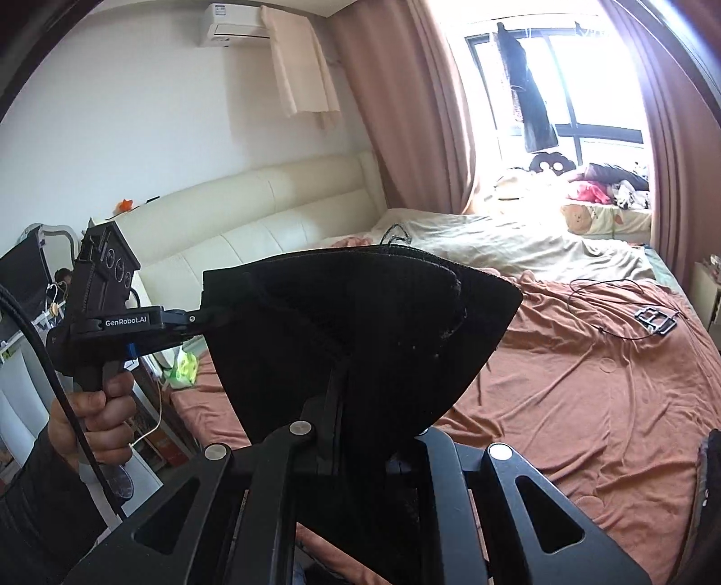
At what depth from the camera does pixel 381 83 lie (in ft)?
3.853

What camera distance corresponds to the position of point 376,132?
4.663 ft

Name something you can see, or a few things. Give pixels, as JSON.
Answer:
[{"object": "buckle", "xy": [654, 320]}]

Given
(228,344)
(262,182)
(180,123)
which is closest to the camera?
(228,344)

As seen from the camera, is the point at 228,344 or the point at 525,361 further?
the point at 525,361

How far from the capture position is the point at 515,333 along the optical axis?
584 mm

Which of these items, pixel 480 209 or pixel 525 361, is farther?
pixel 480 209

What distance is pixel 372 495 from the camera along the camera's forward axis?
86mm

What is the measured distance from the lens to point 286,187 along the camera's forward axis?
49.94 inches

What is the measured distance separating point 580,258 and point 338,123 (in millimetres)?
1423

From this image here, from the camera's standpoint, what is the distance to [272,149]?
1.190 m

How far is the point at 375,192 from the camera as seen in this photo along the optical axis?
65.06 inches

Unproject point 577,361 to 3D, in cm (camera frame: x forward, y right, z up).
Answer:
(44.9, 45.3, -11.0)

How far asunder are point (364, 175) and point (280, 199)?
615 millimetres

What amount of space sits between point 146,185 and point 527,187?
6.356ft

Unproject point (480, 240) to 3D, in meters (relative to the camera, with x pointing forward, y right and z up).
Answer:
(1.016, 0.476, 0.260)

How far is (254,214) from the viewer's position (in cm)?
116.9

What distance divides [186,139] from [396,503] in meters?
1.349
